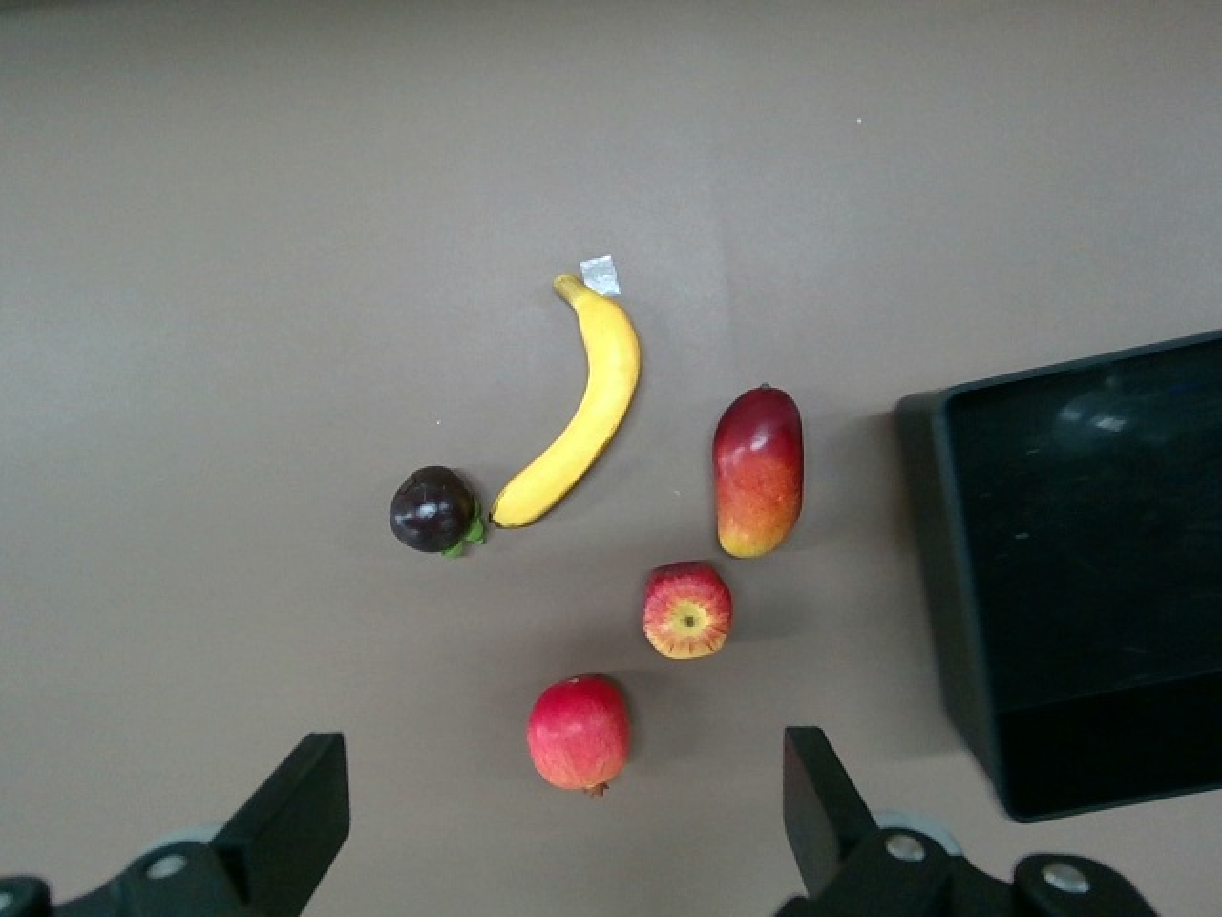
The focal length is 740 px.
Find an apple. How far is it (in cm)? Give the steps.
Position in the image: (688, 608)
Edge pixels: (687, 562), (687, 658)
Size in the image = 658 - 562 = 96 px
True size ≈ 6.6 cm
Depth = focal length · true size / size in the image = 740 · 6.6 / 96 = 50.9 cm
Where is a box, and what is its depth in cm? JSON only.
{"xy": [927, 537], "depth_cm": 52.3}
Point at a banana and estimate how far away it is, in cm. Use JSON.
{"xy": [583, 402], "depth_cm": 55.5}
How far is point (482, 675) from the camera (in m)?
0.59
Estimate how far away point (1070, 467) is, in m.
0.54
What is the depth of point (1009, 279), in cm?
53.0
